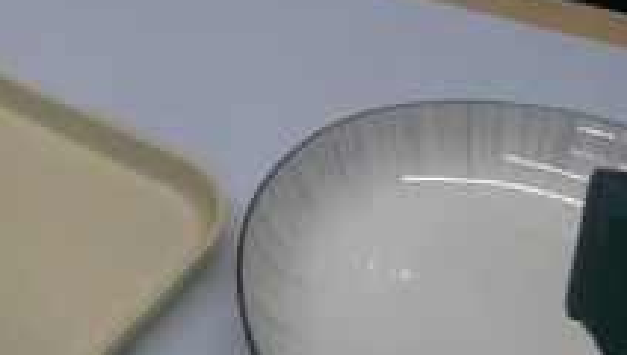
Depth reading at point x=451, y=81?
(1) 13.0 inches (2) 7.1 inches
1
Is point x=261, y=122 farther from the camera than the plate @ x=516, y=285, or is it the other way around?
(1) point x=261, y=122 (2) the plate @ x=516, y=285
1
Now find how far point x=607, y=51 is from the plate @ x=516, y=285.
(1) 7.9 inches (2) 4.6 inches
1
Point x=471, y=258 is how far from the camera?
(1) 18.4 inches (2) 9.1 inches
2
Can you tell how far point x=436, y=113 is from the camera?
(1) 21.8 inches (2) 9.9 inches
2
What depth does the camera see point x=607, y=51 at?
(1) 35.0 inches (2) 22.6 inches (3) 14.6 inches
3
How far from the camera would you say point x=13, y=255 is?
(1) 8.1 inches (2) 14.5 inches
1
